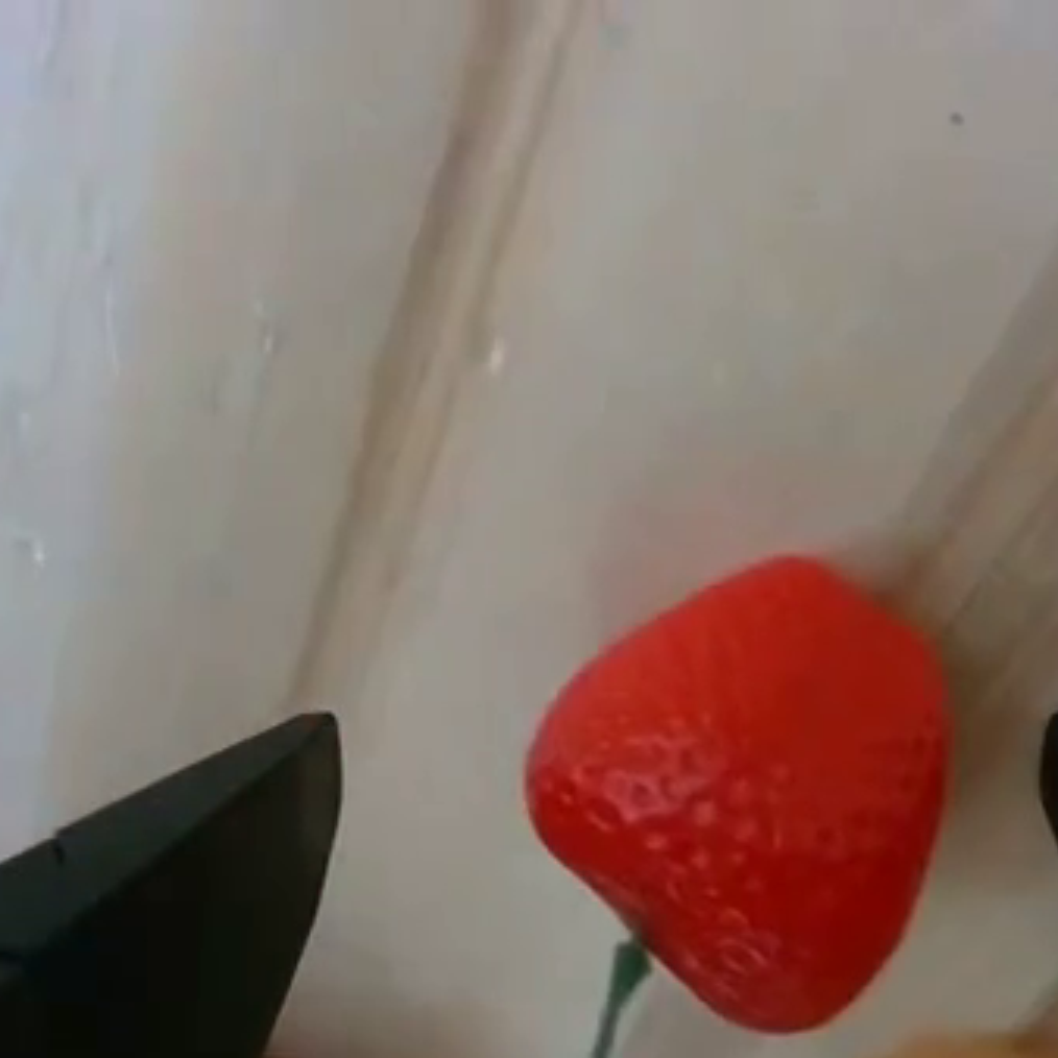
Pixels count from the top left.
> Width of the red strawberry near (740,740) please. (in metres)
around 0.040 metres
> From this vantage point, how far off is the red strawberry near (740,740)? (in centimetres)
around 8.8 centimetres
